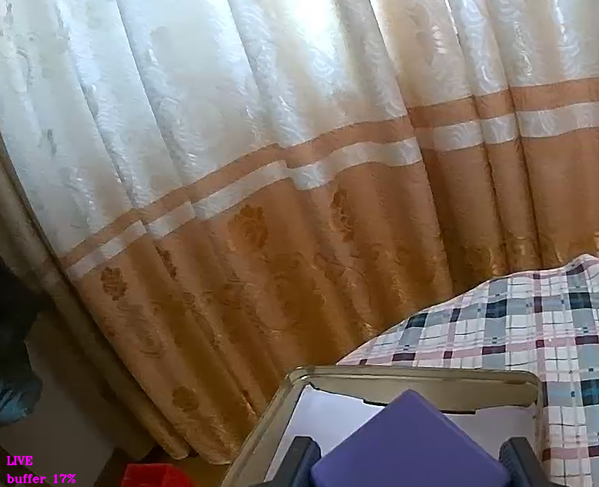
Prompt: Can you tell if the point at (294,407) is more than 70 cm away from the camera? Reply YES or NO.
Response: NO

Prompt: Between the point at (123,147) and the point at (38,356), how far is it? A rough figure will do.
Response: 80 cm

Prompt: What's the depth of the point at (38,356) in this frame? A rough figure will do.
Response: 113 cm

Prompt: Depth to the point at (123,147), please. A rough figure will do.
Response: 73 cm

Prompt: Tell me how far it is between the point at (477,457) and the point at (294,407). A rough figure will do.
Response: 26 cm

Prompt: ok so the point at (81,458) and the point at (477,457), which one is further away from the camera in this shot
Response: the point at (81,458)

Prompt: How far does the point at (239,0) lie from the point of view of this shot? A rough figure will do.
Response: 52 cm

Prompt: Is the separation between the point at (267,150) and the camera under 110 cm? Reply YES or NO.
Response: YES

